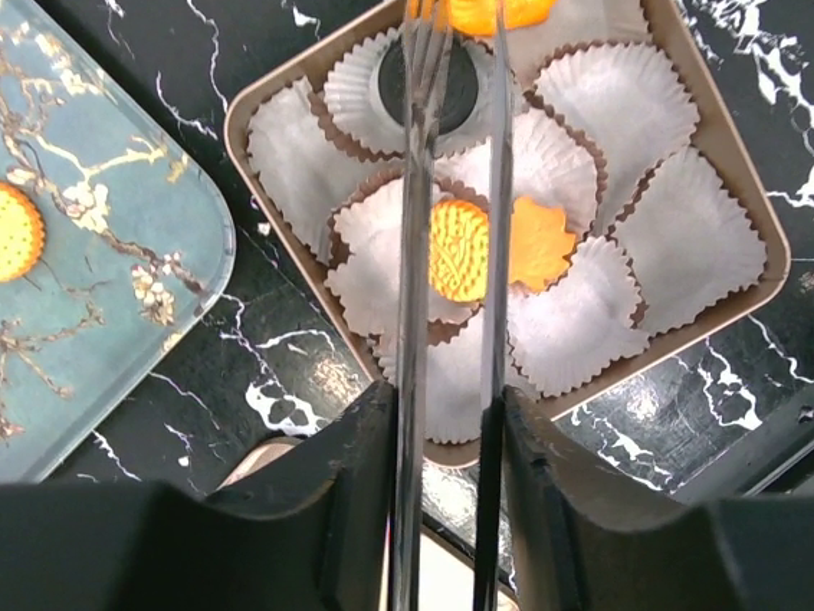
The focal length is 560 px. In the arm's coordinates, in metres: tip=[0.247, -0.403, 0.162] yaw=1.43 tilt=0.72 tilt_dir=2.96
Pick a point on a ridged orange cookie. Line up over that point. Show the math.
Ridged orange cookie: at (20, 227)
Spot straight below the gripper: (446, 327)
Error right in the image ≈ -0.203 m
Error up in the image ≈ 0.044 m
Image right, in the arm's axes = (cos(yaw), sin(yaw)) = (cos(1.43), sin(1.43)) = (0.140, 0.990)
Image up, in the arm's axes = (-sin(yaw), cos(yaw)) = (-0.990, 0.140)
Move = error right × image right + error up × image up = -0.203 × (0.140, 0.990) + 0.044 × (-0.990, 0.140) = (-0.072, -0.195) m
Goal = tip + move = (0.247, -0.403) + (-0.072, -0.195) = (0.175, -0.598) m
Length of the move = √((-0.072)² + (-0.195)²) = 0.208 m
Lined up before the move (within 0.02 m)? 0.208 ≥ 0.02, so no
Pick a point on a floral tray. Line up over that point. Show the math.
Floral tray: at (135, 263)
Spot straight below the gripper: (446, 327)
Error right in the image ≈ -0.156 m
Error up in the image ≈ 0.027 m
Image right, in the arm's axes = (cos(yaw), sin(yaw)) = (cos(1.43), sin(1.43)) = (0.140, 0.990)
Image up, in the arm's axes = (-sin(yaw), cos(yaw)) = (-0.990, 0.140)
Move = error right × image right + error up × image up = -0.156 × (0.140, 0.990) + 0.027 × (-0.990, 0.140) = (-0.049, -0.151) m
Goal = tip + move = (0.247, -0.403) + (-0.049, -0.151) = (0.198, -0.554) m
Length of the move = √((-0.049)² + (-0.151)²) = 0.159 m
Lined up before the move (within 0.02 m)? 0.159 ≥ 0.02, so no
